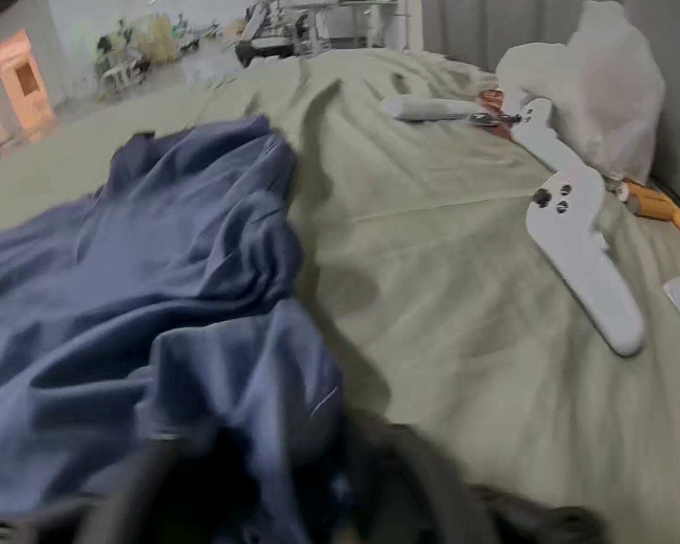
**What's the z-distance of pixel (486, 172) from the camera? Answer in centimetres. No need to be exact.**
25 centimetres.

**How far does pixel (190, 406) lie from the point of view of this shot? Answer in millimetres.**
102 millimetres.

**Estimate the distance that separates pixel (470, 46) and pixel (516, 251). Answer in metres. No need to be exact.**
0.62 metres.

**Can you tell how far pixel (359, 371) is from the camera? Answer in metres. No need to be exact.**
0.13 metres.

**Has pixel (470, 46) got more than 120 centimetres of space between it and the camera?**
No.

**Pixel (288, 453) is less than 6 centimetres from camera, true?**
No.

